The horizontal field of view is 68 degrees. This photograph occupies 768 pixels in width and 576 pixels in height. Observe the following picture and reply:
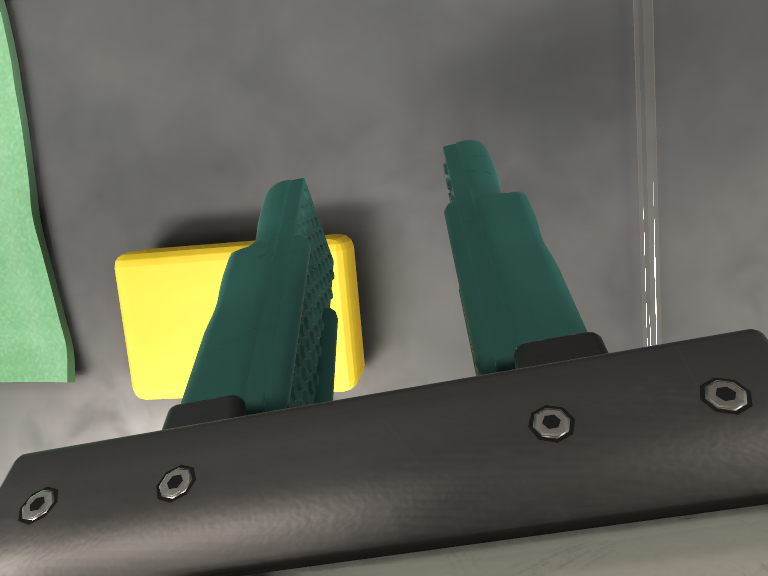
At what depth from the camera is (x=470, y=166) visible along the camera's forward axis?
128 millimetres

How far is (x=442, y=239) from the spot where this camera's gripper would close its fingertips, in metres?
0.10

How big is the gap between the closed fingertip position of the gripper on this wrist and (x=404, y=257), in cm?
9.9

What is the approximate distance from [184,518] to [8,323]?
0.27 metres

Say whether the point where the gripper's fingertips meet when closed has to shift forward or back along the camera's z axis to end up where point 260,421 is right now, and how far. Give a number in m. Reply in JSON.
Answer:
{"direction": "back", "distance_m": 0.082}

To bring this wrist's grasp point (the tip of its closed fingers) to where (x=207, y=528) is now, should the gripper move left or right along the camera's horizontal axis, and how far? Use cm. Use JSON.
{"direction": "left", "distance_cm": 1.9}

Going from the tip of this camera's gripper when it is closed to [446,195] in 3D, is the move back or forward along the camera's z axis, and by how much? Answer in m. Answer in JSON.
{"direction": "forward", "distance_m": 0.092}

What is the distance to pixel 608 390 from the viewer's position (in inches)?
2.45

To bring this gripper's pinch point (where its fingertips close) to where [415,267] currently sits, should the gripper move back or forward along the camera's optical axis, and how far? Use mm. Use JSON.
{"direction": "forward", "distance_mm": 98}

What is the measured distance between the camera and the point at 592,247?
240 millimetres

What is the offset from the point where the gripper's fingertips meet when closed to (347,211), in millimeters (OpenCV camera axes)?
(-16, -12, 98)

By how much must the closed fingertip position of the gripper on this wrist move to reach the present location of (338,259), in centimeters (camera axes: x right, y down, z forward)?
(-1.8, 1.0, 7.3)

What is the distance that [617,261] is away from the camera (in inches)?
9.42

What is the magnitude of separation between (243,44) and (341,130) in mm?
56

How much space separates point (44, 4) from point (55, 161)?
69mm

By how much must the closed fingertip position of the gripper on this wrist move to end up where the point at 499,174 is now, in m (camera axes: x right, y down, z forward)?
(0.049, -0.026, 0.088)

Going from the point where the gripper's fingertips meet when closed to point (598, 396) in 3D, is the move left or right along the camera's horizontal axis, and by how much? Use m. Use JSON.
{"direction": "right", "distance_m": 0.023}

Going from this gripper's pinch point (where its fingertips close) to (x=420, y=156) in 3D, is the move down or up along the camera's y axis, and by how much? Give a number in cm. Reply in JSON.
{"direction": "up", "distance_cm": 3.5}

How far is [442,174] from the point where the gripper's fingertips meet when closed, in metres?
0.10

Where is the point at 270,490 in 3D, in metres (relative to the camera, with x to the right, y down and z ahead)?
(-0.012, 0.022, 0.062)
